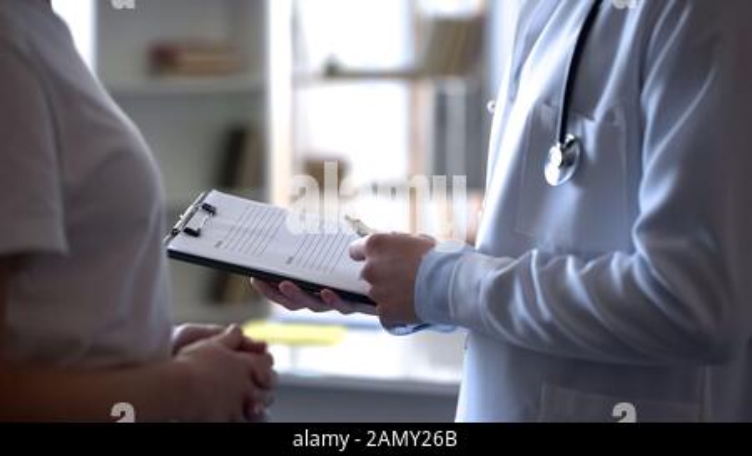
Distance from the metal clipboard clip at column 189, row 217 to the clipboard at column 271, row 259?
0.4 ft
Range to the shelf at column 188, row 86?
13.5 ft
